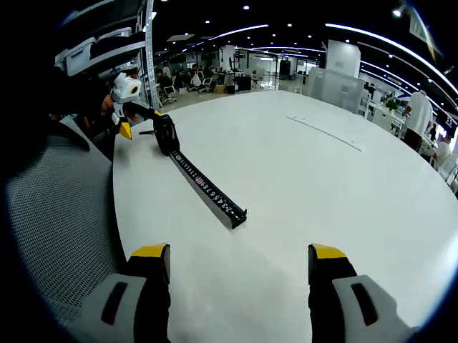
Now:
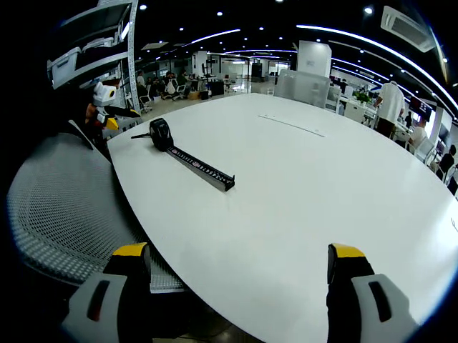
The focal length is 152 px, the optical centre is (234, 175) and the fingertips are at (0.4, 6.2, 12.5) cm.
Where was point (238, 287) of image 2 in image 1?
out of view
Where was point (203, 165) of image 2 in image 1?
[208, 184]
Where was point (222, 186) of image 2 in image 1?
[228, 222]
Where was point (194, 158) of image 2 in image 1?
[198, 171]
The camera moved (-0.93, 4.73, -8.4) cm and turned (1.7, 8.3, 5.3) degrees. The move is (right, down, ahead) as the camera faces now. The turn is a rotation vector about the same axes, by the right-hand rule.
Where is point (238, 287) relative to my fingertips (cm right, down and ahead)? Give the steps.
In image 1: out of view, so can't triangulate
Depth ~ 14.6 cm
Right of the camera ~ 0.5 cm
Down from the camera ~ 13.4 cm
From the fingertips = (right, down, depth) - fingertips = (0.5, 13.4, 14.6) - (0.4, 6.2, 12.5) = (0.1, 7.2, 2.1) cm
Is that point where the fingertips would close? no
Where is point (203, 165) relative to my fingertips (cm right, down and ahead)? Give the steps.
In image 1: (208, 184)
Lens distortion: small
Without the rotation = (208, 184) rotated by (-1.7, -8.3, -5.3) degrees = (186, 192)
Parallax in y = 192 - 165 = 27 px
Pixels from centre = 192 - 175 = 17 px
Depth = (focal length * move down - pixels from centre * move ahead) / parallax = (152 * 4.73 - 17 * (-8.4)) / 27 = (718.96 - (-142.8)) / 27 = 861.76 / 27 = 31.9 cm
Right of the camera ~ -6.7 cm
Down from the camera ~ -2.2 cm
From the fingertips = (right, down, depth) - fingertips = (-6.7, -2.2, 31.9) - (0.4, 6.2, 12.5) = (-7.1, -8.4, 19.4) cm
Is that point where the fingertips would close? no
